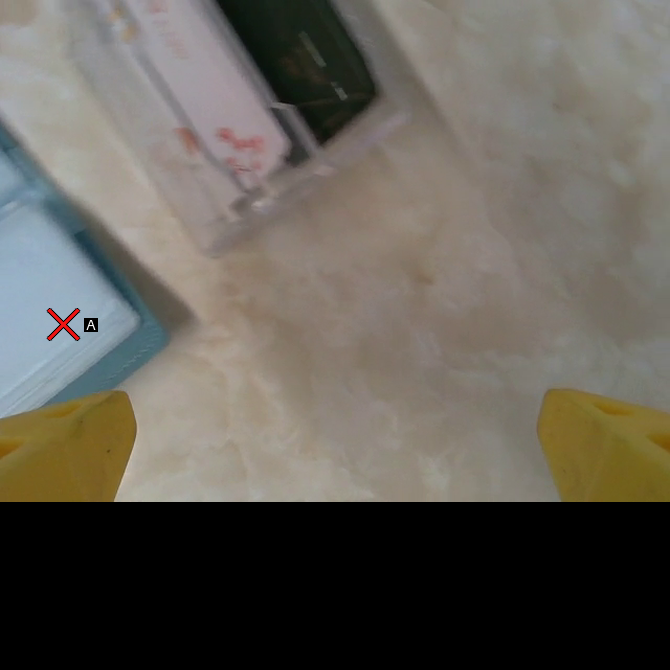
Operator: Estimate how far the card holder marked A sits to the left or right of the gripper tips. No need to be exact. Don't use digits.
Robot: Eleven centimetres to the left
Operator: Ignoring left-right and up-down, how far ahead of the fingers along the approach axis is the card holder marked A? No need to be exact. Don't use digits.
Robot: Seven centimetres
